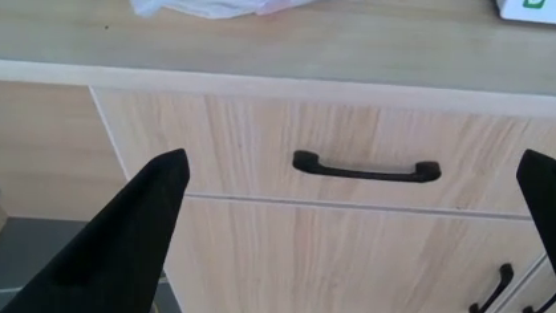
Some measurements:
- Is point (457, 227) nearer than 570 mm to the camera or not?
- Yes
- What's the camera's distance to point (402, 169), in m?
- From the viewpoint of this photo, point (402, 169) is 0.398 m away.
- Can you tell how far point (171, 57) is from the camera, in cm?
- The camera is separated from point (171, 57) by 35.8 cm.
